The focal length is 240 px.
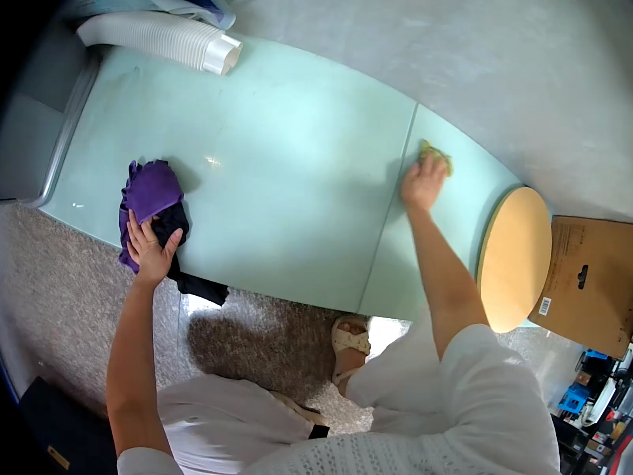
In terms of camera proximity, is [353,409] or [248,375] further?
[353,409]

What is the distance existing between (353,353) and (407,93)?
2.008 feet

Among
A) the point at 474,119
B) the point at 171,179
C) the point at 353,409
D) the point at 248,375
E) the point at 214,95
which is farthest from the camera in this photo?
the point at 353,409

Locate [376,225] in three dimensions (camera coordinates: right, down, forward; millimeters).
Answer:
(119, -23, 476)

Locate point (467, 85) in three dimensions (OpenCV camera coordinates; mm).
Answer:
(273, -297, 329)

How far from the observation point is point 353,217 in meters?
0.47

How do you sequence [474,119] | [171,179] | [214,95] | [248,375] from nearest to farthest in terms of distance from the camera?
[171,179]
[214,95]
[474,119]
[248,375]

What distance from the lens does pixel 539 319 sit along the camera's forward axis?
57.6 centimetres

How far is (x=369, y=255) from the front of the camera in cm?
48.0

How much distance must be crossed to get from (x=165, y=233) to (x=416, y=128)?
546 millimetres

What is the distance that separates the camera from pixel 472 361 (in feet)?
0.59

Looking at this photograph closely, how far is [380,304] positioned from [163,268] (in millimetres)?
423

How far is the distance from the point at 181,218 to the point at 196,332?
29.2 centimetres

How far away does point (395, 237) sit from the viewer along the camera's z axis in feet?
1.57

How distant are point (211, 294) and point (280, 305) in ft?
0.53

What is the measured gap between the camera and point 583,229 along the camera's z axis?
1.553ft

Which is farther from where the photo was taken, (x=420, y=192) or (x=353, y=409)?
(x=353, y=409)

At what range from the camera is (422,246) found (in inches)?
15.01

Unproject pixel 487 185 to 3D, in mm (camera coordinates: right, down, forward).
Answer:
(451, -145, 523)

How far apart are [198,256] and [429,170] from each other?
48.7cm

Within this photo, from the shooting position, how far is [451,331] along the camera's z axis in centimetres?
26.6

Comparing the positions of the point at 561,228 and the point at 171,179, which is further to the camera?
the point at 561,228

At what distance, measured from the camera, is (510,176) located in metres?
0.54
